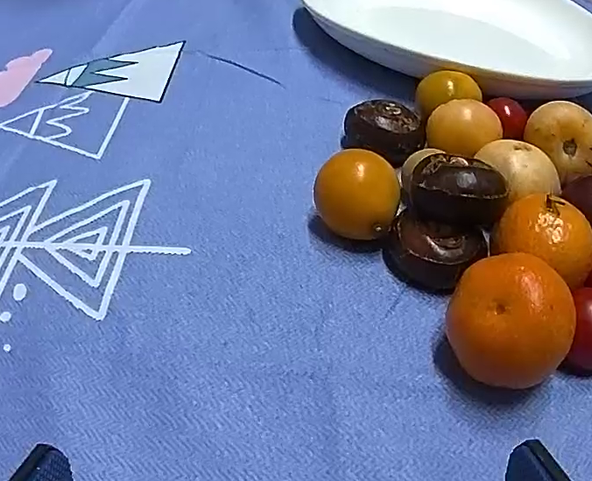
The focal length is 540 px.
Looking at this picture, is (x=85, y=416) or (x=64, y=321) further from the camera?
(x=64, y=321)

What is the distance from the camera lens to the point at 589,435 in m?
0.17

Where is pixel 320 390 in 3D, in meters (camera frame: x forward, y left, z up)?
(0.185, -0.009, -0.053)

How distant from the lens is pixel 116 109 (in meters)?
0.32

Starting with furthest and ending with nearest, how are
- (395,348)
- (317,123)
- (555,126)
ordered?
(317,123) → (555,126) → (395,348)

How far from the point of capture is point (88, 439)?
168mm

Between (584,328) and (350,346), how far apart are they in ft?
0.30

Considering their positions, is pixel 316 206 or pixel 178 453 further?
pixel 316 206

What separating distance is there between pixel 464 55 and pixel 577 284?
230 millimetres

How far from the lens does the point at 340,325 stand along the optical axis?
20.5cm

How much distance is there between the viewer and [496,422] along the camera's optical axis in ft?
0.58

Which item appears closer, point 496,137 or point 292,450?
point 292,450

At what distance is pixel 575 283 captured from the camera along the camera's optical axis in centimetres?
19.5

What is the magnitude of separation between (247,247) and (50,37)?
1.030 feet

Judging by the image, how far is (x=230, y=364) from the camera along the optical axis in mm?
192

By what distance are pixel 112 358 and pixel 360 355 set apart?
94mm

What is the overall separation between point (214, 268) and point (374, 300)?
6.8cm

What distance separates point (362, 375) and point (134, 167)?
0.16m

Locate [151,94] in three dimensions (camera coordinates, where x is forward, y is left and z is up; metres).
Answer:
(0.329, 0.092, 0.095)

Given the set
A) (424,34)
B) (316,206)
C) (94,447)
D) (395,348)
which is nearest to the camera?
(94,447)

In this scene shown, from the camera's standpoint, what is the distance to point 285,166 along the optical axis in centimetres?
27.5

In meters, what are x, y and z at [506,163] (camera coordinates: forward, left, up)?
(0.231, -0.095, 0.037)

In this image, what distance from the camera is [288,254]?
9.09 inches
